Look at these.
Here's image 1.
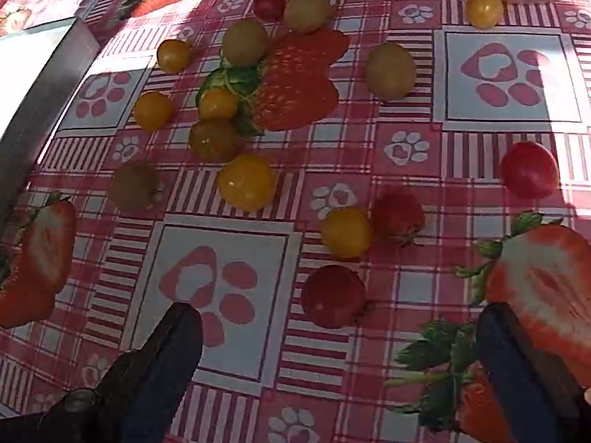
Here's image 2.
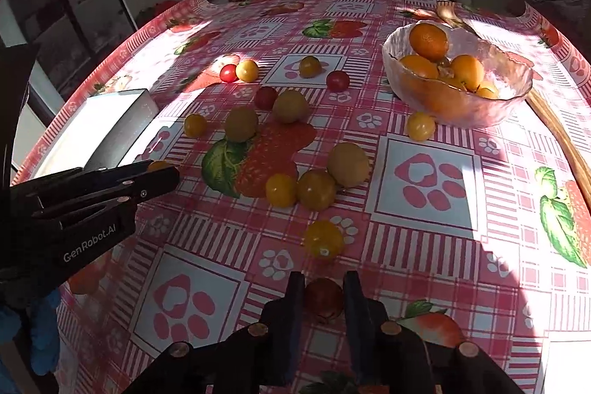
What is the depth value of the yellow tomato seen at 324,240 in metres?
0.131
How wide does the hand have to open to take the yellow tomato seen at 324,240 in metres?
0.021
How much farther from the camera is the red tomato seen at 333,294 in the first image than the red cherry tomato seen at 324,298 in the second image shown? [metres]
0.036
